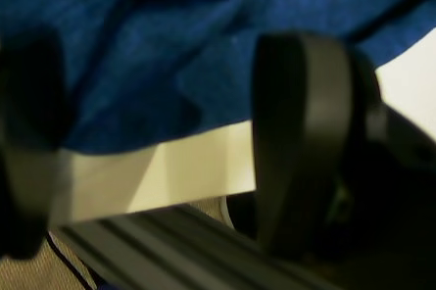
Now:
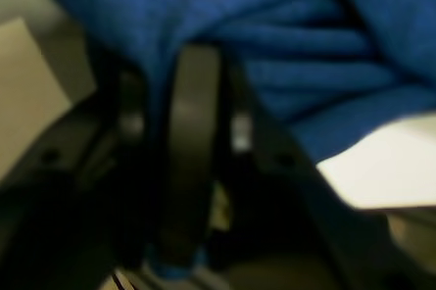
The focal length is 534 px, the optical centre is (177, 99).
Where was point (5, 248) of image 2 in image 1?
on the gripper
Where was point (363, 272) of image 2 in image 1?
on the gripper
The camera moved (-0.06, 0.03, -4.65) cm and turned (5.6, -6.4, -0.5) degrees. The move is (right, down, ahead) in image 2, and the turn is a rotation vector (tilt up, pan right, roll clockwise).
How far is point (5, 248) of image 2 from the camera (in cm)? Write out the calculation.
In image 1: it moves with the camera, so can't triangulate
Depth by eye ≈ 6.7 cm
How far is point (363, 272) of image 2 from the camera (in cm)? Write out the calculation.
In image 1: it moves with the camera, so can't triangulate
Depth by eye ≈ 6.5 cm
